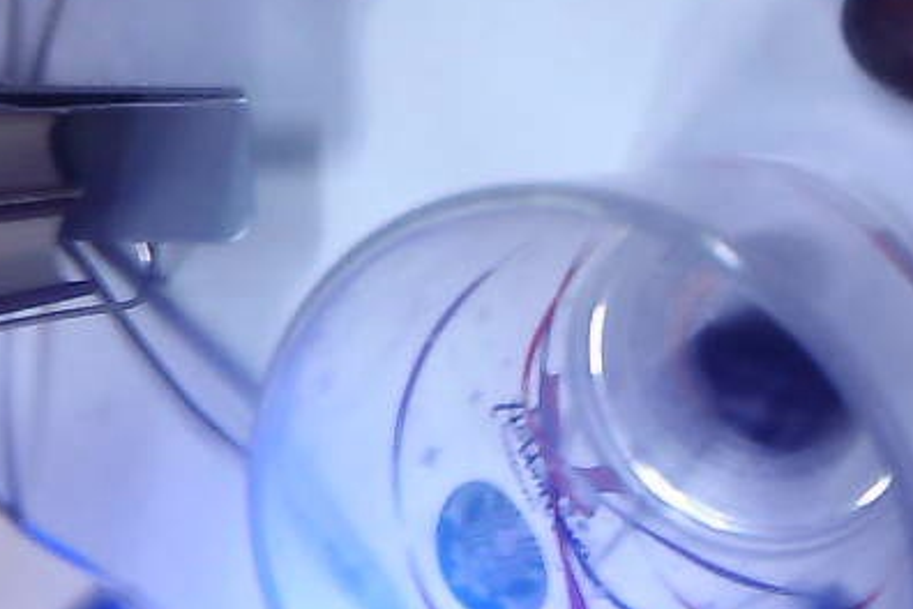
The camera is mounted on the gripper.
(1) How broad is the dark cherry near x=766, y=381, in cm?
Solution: 2.7 centimetres.
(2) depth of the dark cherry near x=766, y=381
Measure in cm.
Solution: 18.7 centimetres.
